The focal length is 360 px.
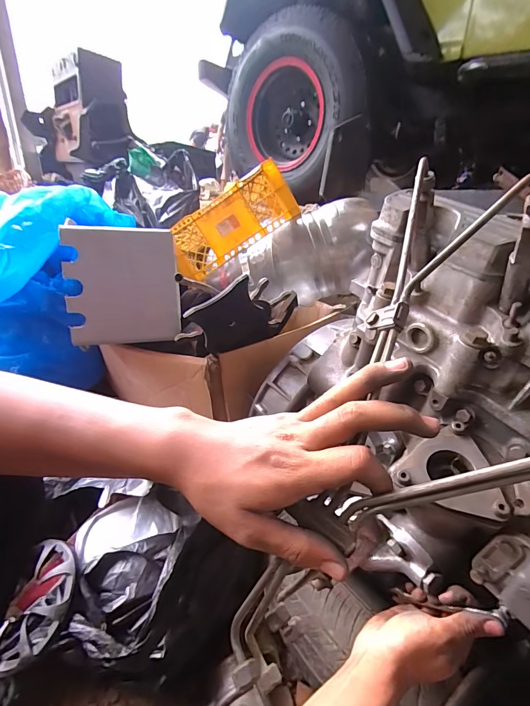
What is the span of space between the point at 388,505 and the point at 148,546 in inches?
18.50

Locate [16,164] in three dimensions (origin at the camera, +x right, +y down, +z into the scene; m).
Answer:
(-1.271, -0.966, 1.872)

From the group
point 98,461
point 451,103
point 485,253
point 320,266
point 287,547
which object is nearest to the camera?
point 287,547

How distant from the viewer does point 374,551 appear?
42.7cm

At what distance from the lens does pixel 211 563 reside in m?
0.564

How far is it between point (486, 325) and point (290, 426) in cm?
25.7

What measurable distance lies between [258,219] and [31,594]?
0.802 m

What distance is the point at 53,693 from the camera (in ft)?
1.673

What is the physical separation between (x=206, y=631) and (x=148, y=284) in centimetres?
56.2

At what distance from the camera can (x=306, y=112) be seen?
64.26 inches

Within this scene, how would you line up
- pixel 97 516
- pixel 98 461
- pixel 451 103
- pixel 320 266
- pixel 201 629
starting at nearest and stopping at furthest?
pixel 98 461, pixel 201 629, pixel 97 516, pixel 320 266, pixel 451 103

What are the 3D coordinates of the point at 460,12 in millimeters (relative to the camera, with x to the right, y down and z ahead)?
(879, -1530, 1603)

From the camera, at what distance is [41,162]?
1850 mm

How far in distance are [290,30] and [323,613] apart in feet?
6.505

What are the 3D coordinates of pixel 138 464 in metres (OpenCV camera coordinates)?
(-0.090, 0.080, 0.257)

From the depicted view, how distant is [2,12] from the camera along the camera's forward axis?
140.6 centimetres

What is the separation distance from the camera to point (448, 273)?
377 mm

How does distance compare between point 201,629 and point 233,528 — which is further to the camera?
point 201,629

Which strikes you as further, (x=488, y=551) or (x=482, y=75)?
(x=482, y=75)

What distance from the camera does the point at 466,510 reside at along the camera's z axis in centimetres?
32.1

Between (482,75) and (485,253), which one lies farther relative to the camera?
(482,75)

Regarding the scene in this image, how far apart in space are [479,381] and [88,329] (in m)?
0.601

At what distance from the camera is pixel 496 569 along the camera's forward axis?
349 millimetres
